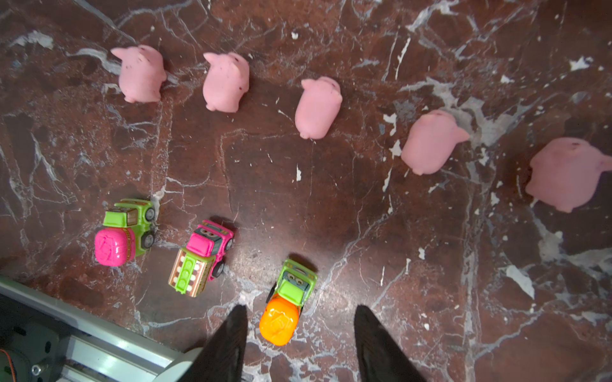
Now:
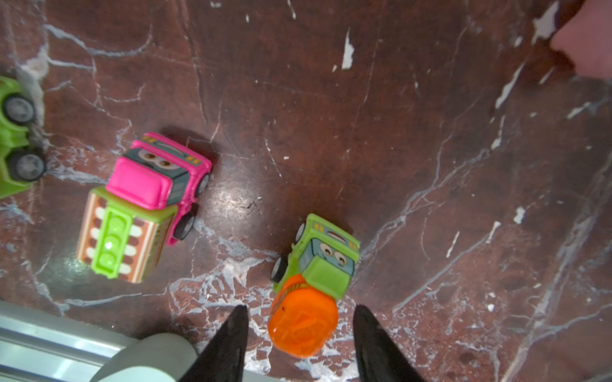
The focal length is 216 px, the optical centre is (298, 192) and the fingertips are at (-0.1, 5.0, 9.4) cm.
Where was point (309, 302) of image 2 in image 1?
[280, 305]
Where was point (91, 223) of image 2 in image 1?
[178, 264]
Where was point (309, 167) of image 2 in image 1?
[285, 232]
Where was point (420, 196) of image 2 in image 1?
[352, 244]
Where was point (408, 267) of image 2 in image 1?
[356, 294]
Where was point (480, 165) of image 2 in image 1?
[384, 223]
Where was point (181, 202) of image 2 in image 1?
[217, 254]
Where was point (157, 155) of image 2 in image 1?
[208, 231]
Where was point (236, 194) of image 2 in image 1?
[246, 249]
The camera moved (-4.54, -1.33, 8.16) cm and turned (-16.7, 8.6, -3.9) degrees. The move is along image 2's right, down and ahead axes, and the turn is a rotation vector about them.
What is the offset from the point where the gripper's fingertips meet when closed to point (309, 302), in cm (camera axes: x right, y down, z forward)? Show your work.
In image 1: (280, 305)
Lens distortion: small
Corrected for the turn = (280, 305) rotated by (16.7, -8.6, 3.9) degrees = (245, 233)
Disparity in y = 233 − 302 = -69 px
Pixels from centre = 233 − 192 = 41 px
Depth = (focal length × move down − pixels from centre × move ahead) ÷ disparity = (216 × (-1.33) − 41 × 8.16) ÷ (-69) = (-287.28 − 334.56) ÷ (-69) = -621.84 ÷ (-69) = 9.0 cm
Right of the camera ≈ 0.5 cm
Down from the camera ≈ 4.3 cm
Offset = (right, down, depth) − fingertips = (0.5, 4.3, 9.0) − (-0.1, 5.0, 9.4) = (0.6, -0.7, -0.4) cm
Between the fingers? yes
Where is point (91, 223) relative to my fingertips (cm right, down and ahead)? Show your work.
In image 1: (178, 264)
Lens distortion: small
Corrected for the turn = (178, 264) rotated by (16.7, -8.6, 3.9) degrees = (136, 193)
Disparity in x = 136 − 91 = 45 px
Pixels from centre = 136 − 298 = -162 px
Depth = (focal length × move right − pixels from centre × move ahead) ÷ disparity = (216 × (-4.54) − (-162) × 8.16) ÷ 45 = (-980.64 − (-1321.92)) ÷ 45 = 341.28 ÷ 45 = 7.6 cm
Right of the camera = (x − centre x) × depth ÷ focal length = (91 − 298) × 7.6 ÷ 216 = -7.3 cm
Down from the camera = (y − centre y) × depth ÷ focal length = (223 − 192) × 7.6 ÷ 216 = 1.1 cm
Offset = (right, down, depth) − fingertips = (-7.3, 1.1, 7.6) − (-0.1, 5.0, 9.4) = (-7.2, -3.9, -1.8) cm
Between the fingers? no
